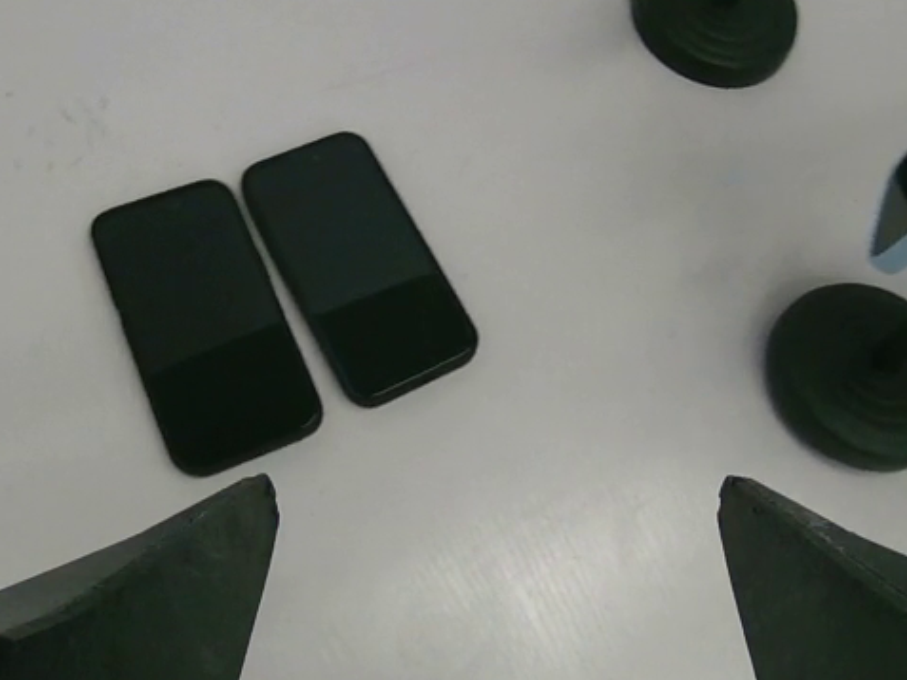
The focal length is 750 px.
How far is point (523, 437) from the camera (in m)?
0.39
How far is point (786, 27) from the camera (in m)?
0.48
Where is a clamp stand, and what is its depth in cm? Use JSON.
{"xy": [714, 12], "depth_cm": 47.2}
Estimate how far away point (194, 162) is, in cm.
40.5
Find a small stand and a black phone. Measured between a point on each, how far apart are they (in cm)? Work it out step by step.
Small stand: at (866, 378), depth ~ 40.0 cm
Black phone: at (388, 320), depth ~ 38.5 cm
Gap in the image plane ~ 25.6 cm
Depth gap = 40.0 - 38.5 = 1.5 cm
Distance = sqrt(gap in the image plane**2 + depth gap**2) = sqrt(25.6**2 + 1.5**2) = 25.6 cm
